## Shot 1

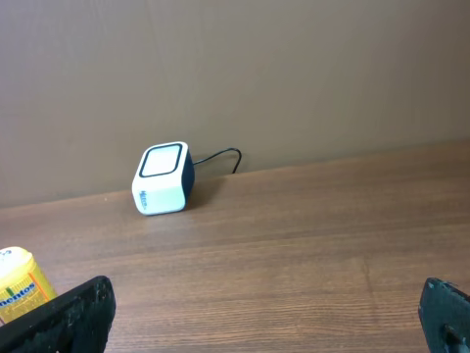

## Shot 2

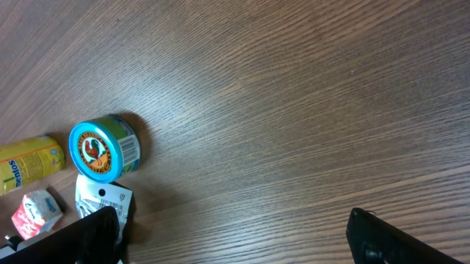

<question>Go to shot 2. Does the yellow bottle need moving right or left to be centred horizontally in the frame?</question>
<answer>Right</answer>
